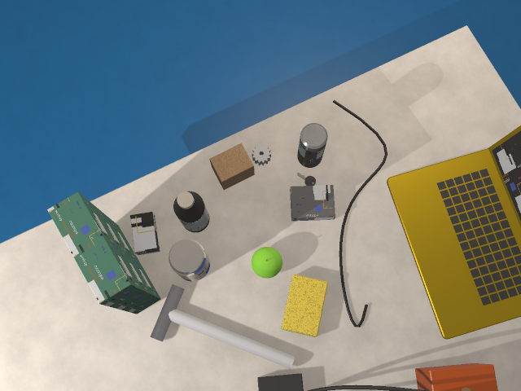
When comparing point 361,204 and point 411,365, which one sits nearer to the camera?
point 411,365

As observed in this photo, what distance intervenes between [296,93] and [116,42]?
0.718m

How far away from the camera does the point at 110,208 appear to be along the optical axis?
4.211 feet

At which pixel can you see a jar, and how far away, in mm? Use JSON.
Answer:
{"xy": [189, 260], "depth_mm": 1138}

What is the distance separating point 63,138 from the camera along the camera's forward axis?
2.251m

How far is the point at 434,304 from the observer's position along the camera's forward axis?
1.216 meters

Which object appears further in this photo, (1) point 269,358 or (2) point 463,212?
(2) point 463,212

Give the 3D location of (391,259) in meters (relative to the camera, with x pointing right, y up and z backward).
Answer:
(0.267, -0.131, -1.251)

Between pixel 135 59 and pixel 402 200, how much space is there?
141.2cm

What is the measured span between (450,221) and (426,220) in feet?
0.164

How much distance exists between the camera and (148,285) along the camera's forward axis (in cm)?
116.7

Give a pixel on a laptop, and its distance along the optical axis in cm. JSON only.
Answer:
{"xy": [466, 235], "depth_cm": 124.8}

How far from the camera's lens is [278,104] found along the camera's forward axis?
2.275 metres

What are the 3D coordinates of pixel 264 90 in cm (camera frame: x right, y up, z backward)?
(1.4, 39.1, -228.9)

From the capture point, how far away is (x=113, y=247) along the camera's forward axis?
1018 mm

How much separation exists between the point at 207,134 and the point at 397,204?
1.118 m

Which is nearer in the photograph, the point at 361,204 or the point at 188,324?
the point at 188,324

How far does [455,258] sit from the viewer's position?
48.73 inches

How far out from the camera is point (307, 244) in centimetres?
126.0
